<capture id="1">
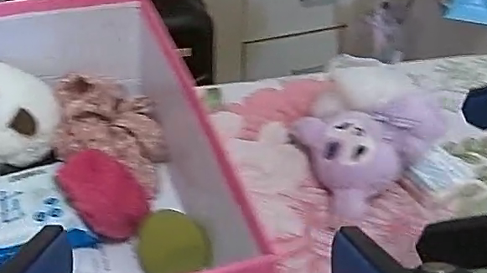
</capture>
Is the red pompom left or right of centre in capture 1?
left

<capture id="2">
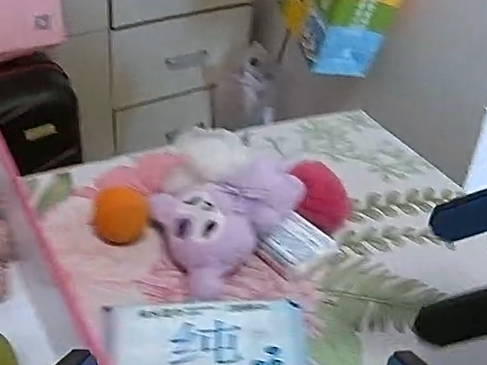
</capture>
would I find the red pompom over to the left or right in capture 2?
right

